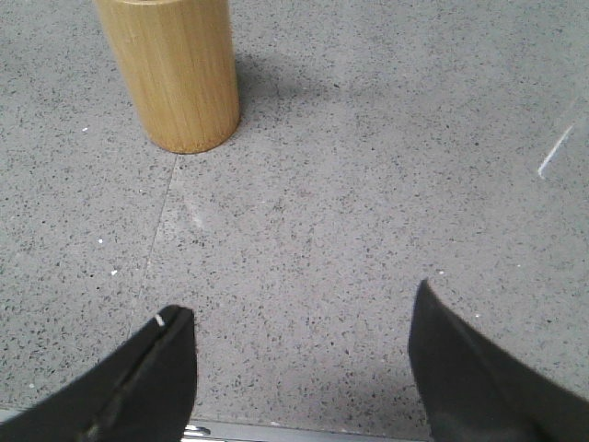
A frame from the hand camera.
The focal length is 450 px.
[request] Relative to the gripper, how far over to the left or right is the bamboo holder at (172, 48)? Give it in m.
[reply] The left/right displacement of the bamboo holder at (172, 48) relative to the tool tip is 0.075 metres to the left.
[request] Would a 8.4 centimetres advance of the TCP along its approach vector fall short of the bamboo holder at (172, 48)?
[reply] yes
